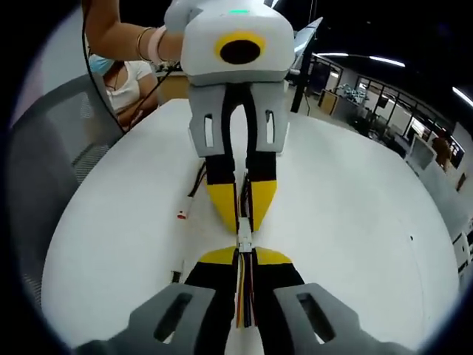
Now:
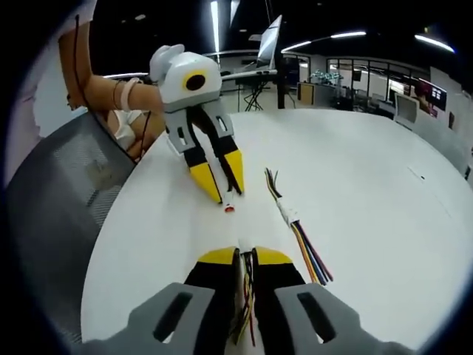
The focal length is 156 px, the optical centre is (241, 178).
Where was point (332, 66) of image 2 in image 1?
[361, 85]
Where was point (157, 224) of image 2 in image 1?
[116, 207]
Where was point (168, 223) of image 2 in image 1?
[126, 210]
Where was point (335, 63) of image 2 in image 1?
[366, 84]
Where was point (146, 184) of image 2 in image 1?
[123, 159]
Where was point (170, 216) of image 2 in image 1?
[130, 202]
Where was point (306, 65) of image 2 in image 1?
[336, 75]
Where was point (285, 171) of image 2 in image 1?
hidden
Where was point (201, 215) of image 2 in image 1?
[156, 212]
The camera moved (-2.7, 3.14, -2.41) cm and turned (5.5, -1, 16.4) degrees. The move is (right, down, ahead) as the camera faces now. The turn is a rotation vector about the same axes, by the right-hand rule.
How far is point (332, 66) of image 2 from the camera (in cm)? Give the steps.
In image 1: (361, 85)
Lens distortion: too large to triangulate
Estimated depth ≈ 367.6 cm
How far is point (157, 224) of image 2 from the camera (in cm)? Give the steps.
In image 1: (116, 207)
Lens distortion: too large to triangulate
Estimated depth ≈ 15.4 cm
